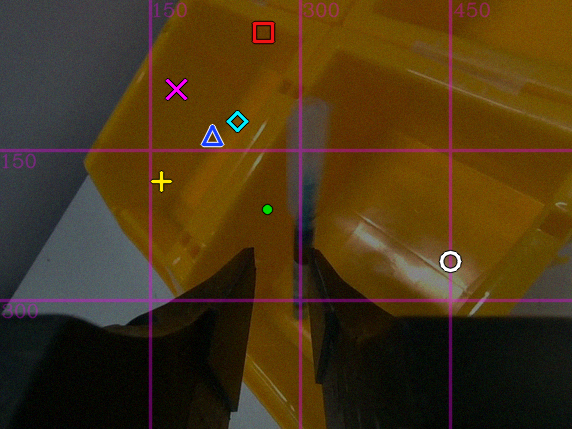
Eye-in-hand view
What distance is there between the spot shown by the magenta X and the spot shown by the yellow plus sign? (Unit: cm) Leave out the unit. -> 7.1
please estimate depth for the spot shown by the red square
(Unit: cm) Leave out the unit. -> 19.1
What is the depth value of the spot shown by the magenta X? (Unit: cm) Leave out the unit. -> 23.6
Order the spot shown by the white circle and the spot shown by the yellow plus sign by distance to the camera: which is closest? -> spot shown by the white circle
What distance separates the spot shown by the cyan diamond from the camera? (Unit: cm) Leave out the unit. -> 27.5
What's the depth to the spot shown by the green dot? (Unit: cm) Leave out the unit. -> 17.7
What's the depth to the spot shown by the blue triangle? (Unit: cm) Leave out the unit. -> 27.6
